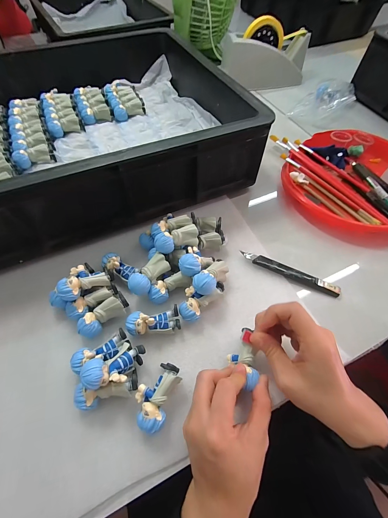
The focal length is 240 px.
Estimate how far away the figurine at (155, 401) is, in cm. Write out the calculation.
Edges: (168, 362), (141, 430)
Actual size ~ 7.6 cm
Size in the image = sqrt((168 - 141)**2 + (430 - 362)**2) = 73 px
Distance from the camera = focal length * actual size / size in the image = 240 * 7.6 / 73 = 25.0 cm
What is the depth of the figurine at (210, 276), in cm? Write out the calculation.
Edges: (194, 291), (228, 267)
Actual size ~ 5.1 cm
Size in the image = sqrt((228 - 194)**2 + (291 - 267)**2) = 42 px
Distance from the camera = focal length * actual size / size in the image = 240 * 5.1 / 42 = 29.1 cm
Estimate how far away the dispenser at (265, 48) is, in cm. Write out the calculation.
Edges: (221, 45), (308, 45)
Actual size ~ 22.1 cm
Size in the image = 308 - 221 = 87 px
Distance from the camera = focal length * actual size / size in the image = 240 * 22.1 / 87 = 61.0 cm
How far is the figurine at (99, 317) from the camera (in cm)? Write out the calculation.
Edges: (78, 333), (125, 298)
Actual size ~ 7.0 cm
Size in the image = sqrt((125 - 78)**2 + (333 - 298)**2) = 59 px
Distance from the camera = focal length * actual size / size in the image = 240 * 7.0 / 59 = 28.5 cm
